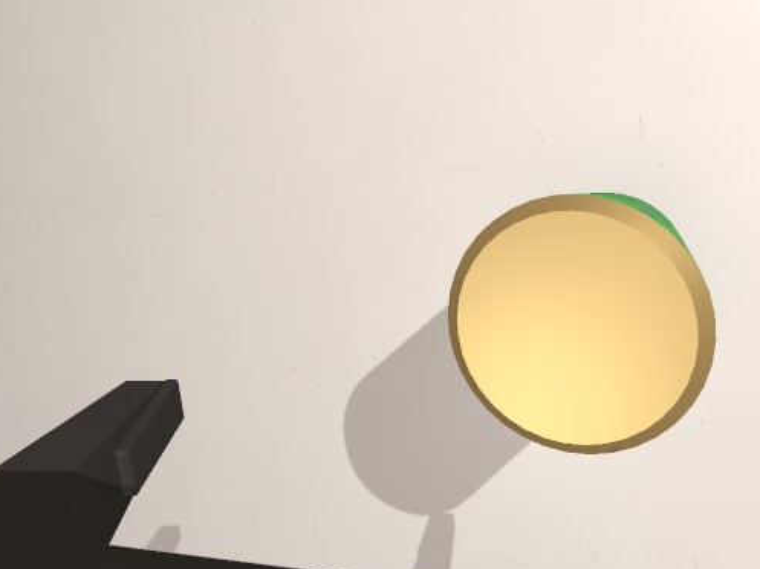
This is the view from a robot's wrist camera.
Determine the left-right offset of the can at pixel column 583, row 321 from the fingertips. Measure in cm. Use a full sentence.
The sideways correction needed to align the end effector with the can at pixel column 583, row 321 is 2.8cm right.

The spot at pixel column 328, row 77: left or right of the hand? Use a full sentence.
The spot at pixel column 328, row 77 is positioned to the gripper's left.

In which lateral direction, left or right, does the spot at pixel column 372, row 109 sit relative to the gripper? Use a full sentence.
Aligning the TCP with the spot at pixel column 372, row 109 requires a shift to the left.

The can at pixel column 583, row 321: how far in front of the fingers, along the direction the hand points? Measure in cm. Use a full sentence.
In the gripper's forward direction, the gap from the tips to the can at pixel column 583, row 321 measures 4.6cm.

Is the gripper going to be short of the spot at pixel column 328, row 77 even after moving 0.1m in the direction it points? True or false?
true

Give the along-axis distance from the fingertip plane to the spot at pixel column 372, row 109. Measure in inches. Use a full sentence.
The along-axis distance from the fingertips to the spot at pixel column 372, row 109 works out to 8.6in.

